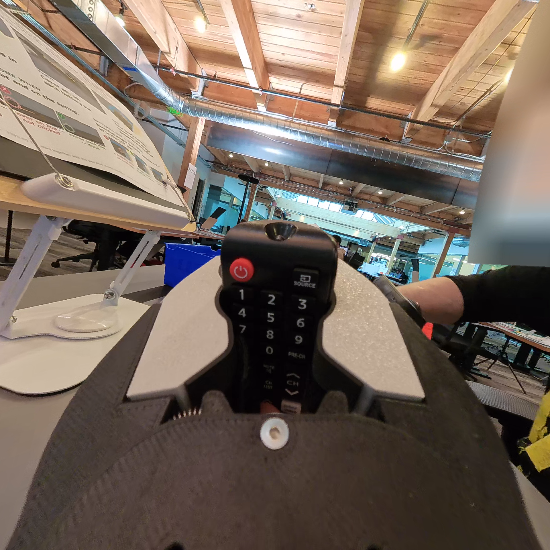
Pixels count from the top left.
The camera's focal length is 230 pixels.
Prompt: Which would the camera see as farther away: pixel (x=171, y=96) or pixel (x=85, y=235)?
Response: pixel (x=171, y=96)

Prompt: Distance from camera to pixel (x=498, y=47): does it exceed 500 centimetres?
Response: no

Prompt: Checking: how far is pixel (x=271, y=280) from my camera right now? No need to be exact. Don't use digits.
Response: eight centimetres

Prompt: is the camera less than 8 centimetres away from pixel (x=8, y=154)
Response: no

